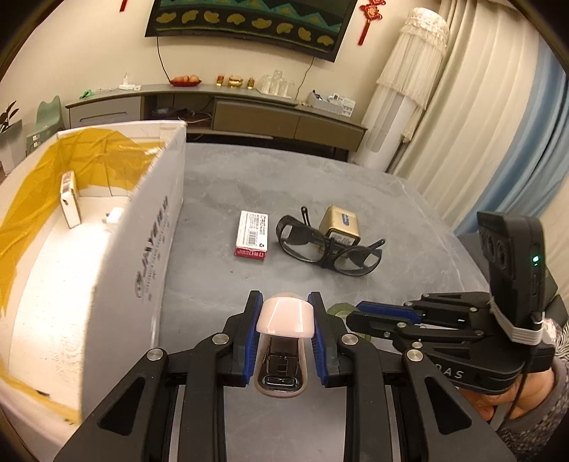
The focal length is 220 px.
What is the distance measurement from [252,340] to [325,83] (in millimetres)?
1981

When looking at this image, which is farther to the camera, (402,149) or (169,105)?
(402,149)

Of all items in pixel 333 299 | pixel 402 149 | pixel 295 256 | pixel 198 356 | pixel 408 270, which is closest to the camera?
pixel 198 356

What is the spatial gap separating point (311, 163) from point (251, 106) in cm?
98.1

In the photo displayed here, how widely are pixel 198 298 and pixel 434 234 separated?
0.54m

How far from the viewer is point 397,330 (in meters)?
0.13

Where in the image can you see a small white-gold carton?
(70, 198)

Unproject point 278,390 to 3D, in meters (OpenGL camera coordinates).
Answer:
(-0.003, -0.072, -0.088)

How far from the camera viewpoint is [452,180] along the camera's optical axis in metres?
1.29

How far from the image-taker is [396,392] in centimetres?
6.0

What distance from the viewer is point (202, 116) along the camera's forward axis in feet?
4.15

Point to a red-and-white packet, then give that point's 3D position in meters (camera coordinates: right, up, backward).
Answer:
[251,235], at (-0.040, 0.007, -0.266)

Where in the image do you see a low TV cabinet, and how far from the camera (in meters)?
(248, 117), 1.238 meters

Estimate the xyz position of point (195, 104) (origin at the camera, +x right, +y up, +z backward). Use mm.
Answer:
(-673, 1030, -1312)

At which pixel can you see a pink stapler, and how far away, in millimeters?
(286, 318), 86 millimeters

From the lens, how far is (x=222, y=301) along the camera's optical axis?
0.691ft

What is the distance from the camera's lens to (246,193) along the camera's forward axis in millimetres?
349

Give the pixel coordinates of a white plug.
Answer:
(114, 216)

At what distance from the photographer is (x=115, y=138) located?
0.20 meters

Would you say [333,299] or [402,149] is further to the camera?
[402,149]

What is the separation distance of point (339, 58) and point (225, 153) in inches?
66.37

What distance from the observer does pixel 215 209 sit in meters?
0.30

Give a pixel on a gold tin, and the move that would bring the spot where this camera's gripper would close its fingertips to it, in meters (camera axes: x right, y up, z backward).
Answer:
(339, 224), offset (0.072, 0.056, -0.145)
